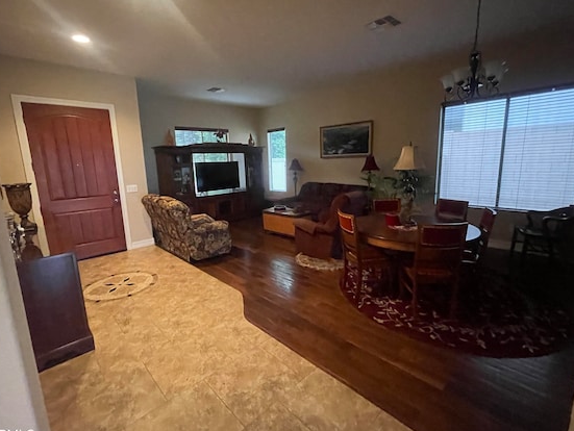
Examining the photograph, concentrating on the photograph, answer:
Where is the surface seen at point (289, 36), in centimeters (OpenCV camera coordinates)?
(3, -210, 313)

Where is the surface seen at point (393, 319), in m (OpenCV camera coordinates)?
(0.95, 0.92, 2.47)

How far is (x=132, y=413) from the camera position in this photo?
1.63 metres

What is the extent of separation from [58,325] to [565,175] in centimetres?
557

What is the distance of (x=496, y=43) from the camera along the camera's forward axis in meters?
3.51

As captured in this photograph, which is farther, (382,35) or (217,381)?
(382,35)

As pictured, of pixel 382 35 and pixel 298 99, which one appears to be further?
pixel 298 99

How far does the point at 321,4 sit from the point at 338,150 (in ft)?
11.1

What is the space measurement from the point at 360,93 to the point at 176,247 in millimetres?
4307

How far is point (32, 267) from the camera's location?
187 cm

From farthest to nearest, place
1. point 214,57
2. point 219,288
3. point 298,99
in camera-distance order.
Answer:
point 298,99
point 214,57
point 219,288

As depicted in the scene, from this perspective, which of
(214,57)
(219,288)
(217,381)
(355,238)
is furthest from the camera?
(214,57)

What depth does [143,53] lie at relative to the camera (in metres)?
3.40

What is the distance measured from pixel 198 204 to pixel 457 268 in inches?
198

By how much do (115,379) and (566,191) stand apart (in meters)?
5.17

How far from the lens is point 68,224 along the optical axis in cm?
395

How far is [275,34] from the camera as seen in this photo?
121 inches

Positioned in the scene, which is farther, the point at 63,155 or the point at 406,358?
the point at 63,155

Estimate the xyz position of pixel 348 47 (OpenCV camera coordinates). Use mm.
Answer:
(802, -2198, 3488)

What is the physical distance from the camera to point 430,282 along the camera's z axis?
95.1 inches

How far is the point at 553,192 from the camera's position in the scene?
356 cm

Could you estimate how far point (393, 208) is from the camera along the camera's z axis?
144 inches

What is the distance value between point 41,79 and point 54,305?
3.32 m
